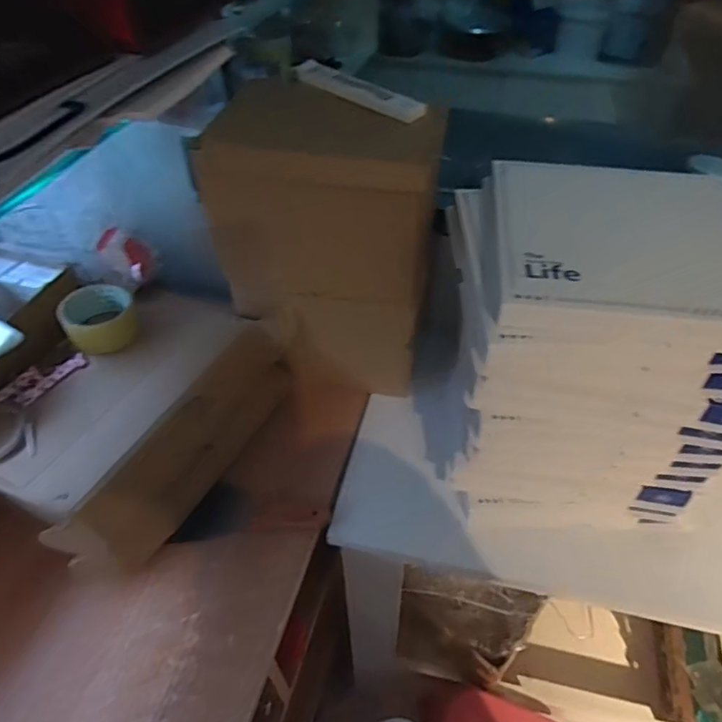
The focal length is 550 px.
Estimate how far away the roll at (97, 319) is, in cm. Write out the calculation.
Edge pixels: (57, 318), (137, 318)
Actual size ≈ 10.3 cm
Size in pixels = 137 - 57 = 80 px
Distance = focal length · actual size / size in pixels = 550 · 10.3 / 80 = 70.8 cm
